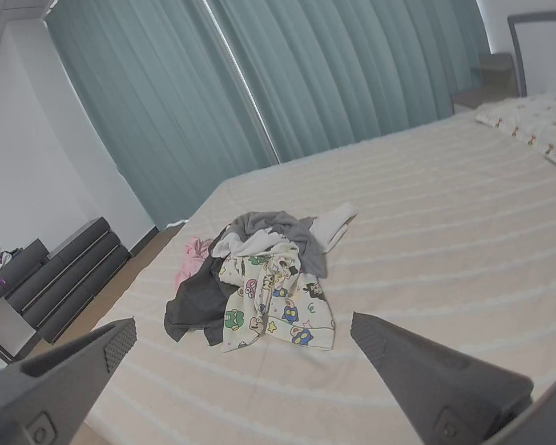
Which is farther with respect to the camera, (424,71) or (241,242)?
(424,71)

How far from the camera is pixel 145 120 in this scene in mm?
1686

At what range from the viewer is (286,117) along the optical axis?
1.503 meters

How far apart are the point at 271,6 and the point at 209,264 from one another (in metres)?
1.526

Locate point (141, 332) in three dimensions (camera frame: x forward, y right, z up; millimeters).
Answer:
(567, -387, -333)

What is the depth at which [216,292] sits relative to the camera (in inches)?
21.73

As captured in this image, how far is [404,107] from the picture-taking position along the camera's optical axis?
1313mm

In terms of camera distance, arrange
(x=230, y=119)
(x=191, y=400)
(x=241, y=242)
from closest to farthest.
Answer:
1. (x=191, y=400)
2. (x=241, y=242)
3. (x=230, y=119)

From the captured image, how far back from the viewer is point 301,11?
3.544 ft

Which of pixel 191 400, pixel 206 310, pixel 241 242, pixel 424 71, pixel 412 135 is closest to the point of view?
pixel 191 400

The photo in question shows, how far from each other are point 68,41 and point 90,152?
4.017ft

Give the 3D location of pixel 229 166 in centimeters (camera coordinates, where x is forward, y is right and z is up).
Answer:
(179.8, -38.4, 45.5)

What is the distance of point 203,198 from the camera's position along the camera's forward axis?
6.752 ft

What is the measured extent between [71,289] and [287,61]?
2465mm

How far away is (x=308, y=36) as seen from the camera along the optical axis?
3.838ft

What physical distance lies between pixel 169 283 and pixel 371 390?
27.19 inches

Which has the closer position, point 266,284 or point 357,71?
point 266,284

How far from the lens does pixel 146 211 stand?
2348 mm

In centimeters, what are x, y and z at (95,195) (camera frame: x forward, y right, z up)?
(180.3, -177.3, 24.9)

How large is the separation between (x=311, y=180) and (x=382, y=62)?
3.079 ft

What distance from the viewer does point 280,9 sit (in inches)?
42.75

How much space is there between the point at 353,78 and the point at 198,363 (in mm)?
1602

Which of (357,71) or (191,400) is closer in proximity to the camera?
(191,400)
